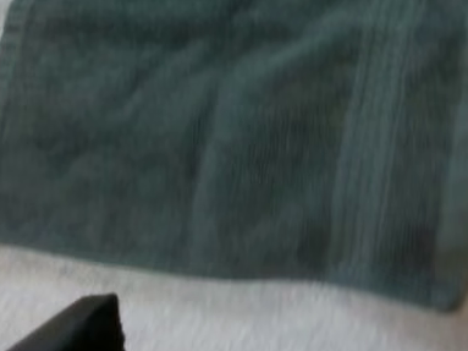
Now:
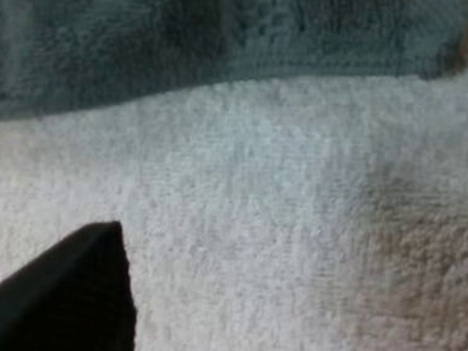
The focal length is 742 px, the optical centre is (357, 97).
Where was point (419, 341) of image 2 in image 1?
out of view
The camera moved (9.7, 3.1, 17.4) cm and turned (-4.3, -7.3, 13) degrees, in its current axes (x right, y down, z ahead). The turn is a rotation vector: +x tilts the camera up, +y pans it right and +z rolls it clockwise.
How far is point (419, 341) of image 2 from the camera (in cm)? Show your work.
Same point in image 1: out of view, so can't triangulate
Depth ≈ 23.7 cm
